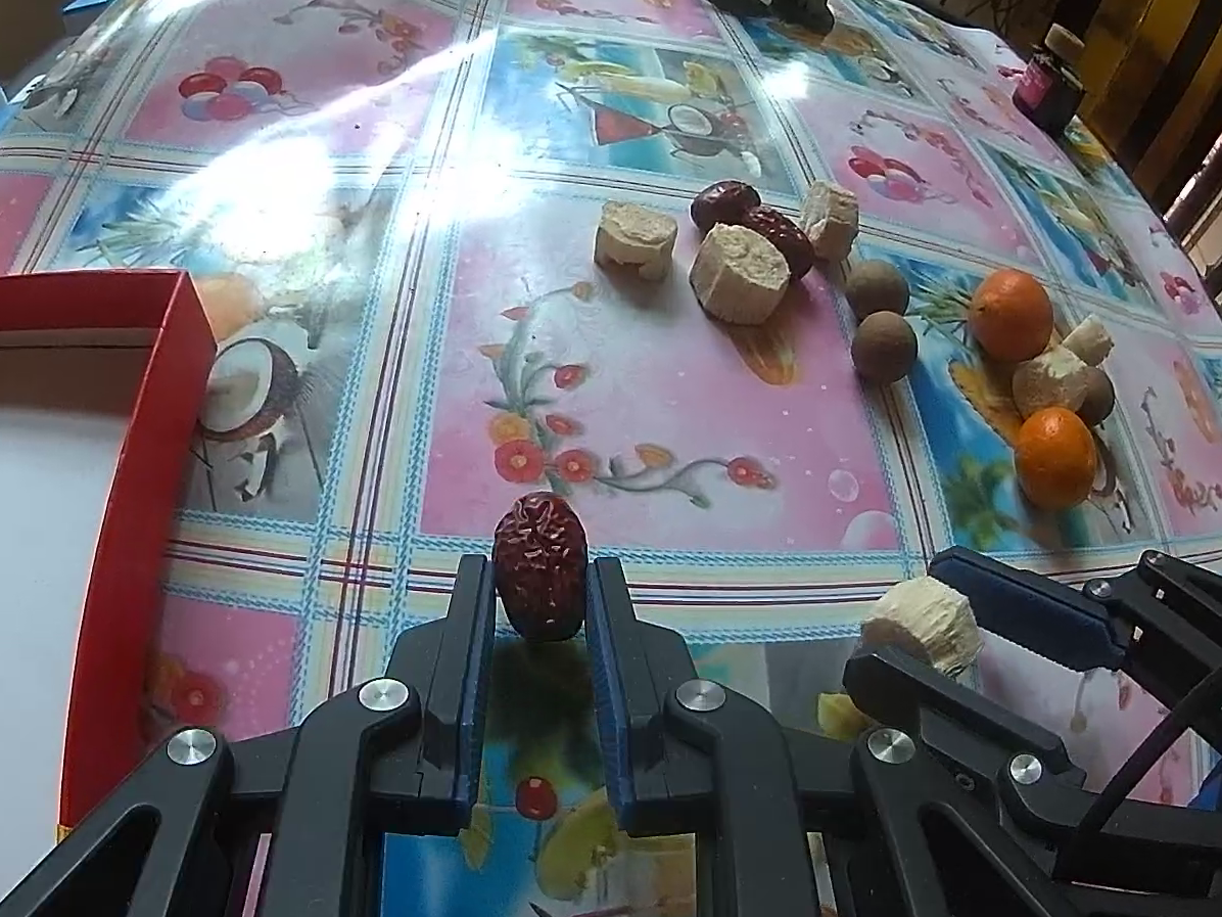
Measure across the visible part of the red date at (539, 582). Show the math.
Real size ≈ 3.0 cm
Edges: (539, 492), (539, 644)
Size in pixels = 644 − 492 = 152 px
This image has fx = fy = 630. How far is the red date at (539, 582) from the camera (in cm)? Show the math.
Distance from the camera = focal length × real size ÷ size in pixels = 630 × 3.0 ÷ 152 = 12.4 cm
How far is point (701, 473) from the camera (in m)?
0.156
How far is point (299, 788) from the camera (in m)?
0.060
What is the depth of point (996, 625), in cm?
11.8
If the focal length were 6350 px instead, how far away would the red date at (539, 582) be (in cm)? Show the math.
Distance from the camera = focal length × real size ÷ size in pixels = 6350 × 3.0 ÷ 152 = 125.3 cm
